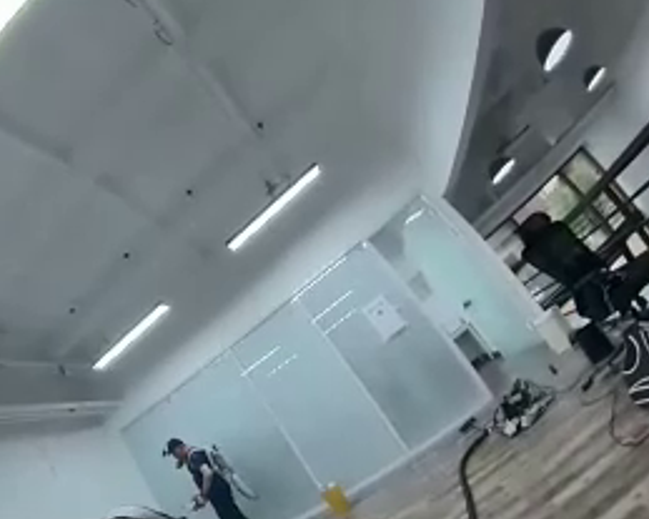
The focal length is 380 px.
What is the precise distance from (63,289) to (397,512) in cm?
437.6

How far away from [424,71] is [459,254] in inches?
95.76

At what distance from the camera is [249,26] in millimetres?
3497

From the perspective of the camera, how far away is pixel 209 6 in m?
3.044

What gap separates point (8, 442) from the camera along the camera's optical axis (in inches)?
120.02

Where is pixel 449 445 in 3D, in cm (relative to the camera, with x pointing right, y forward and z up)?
(148.1, 408.6, -188.9)

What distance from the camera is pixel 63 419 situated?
4.171 m

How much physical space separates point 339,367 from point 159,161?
10.759 feet

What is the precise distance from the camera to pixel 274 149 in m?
4.997

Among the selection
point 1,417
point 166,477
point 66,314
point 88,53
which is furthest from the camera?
point 166,477

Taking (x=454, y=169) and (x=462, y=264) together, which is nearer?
(x=454, y=169)

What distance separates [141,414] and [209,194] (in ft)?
11.430

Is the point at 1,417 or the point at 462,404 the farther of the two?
the point at 462,404

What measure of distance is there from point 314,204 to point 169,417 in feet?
12.258

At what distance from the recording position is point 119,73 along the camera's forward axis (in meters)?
2.829

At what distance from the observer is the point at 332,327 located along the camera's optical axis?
509.0 centimetres

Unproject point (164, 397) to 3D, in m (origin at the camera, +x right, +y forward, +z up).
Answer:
(-2.275, 5.047, -2.032)

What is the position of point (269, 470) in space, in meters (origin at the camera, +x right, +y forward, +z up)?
(-0.553, 4.600, -2.752)

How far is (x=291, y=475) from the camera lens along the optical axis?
4552mm

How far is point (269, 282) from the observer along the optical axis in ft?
17.567

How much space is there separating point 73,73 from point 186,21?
105.4 centimetres

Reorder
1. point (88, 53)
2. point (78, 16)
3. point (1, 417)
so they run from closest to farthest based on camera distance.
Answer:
point (78, 16)
point (88, 53)
point (1, 417)

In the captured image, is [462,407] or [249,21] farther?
[462,407]
